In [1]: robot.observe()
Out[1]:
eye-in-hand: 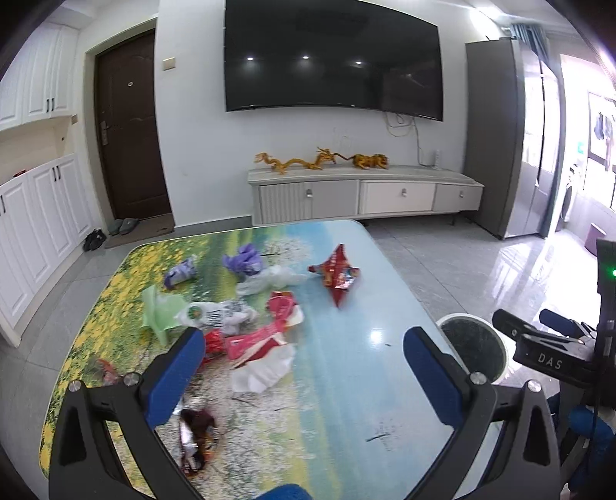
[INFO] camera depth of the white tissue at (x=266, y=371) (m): 0.22
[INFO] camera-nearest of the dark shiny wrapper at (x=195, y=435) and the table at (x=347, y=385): dark shiny wrapper
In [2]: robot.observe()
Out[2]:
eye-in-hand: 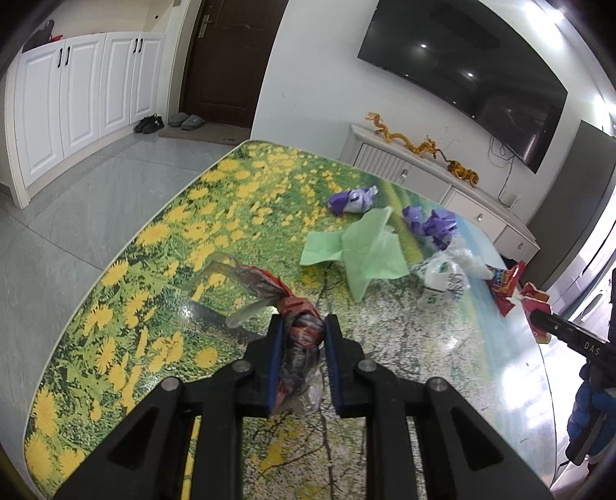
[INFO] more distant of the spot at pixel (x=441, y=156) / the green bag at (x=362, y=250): spot at pixel (x=441, y=156)
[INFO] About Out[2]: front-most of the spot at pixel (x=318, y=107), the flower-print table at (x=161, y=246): flower-print table at (x=161, y=246)
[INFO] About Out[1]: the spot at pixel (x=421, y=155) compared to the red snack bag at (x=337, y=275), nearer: red snack bag at (x=337, y=275)
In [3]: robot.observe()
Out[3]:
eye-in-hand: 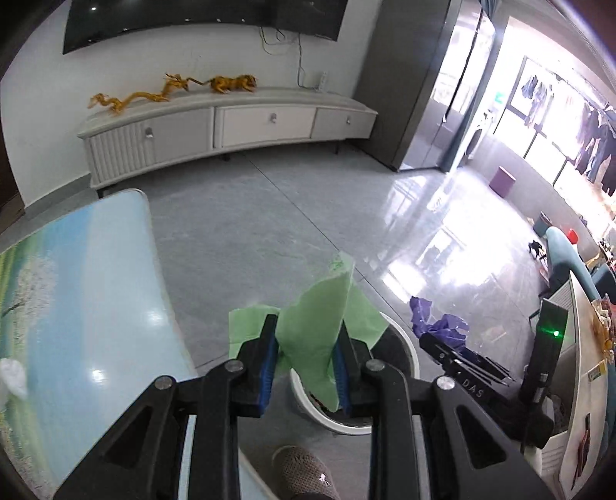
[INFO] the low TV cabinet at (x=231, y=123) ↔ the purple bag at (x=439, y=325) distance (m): 1.17
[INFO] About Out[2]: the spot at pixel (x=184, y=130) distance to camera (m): 1.61
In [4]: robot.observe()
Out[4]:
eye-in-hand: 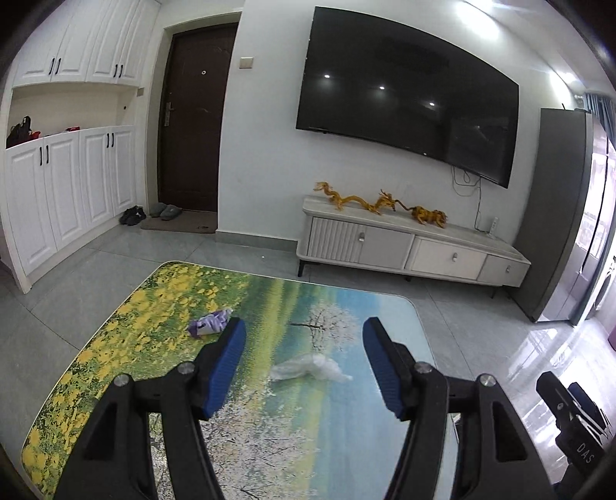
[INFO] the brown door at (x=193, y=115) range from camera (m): 1.75
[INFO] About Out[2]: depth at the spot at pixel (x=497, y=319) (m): 0.24
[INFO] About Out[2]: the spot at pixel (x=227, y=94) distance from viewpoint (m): 1.67
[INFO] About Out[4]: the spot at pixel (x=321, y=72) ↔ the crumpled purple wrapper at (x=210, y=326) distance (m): 1.37
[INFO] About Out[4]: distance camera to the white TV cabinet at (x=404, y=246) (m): 1.26
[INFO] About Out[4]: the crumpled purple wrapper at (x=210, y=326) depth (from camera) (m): 0.33
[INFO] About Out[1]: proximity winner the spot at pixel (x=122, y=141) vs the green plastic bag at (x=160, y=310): green plastic bag at (x=160, y=310)
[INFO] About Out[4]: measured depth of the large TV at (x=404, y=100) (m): 1.07
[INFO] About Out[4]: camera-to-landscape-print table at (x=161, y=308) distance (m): 0.37
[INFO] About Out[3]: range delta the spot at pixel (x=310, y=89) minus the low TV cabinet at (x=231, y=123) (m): 0.37
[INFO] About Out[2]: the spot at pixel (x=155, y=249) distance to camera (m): 0.18
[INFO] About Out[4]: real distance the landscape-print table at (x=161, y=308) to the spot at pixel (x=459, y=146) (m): 1.69
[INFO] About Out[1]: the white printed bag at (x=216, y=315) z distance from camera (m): 0.26
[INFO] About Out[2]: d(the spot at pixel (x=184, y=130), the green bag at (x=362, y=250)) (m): 2.08
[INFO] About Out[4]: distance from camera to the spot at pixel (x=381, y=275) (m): 1.52
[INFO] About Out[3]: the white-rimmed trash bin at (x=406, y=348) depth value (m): 0.42
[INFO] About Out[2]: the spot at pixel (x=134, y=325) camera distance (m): 0.13
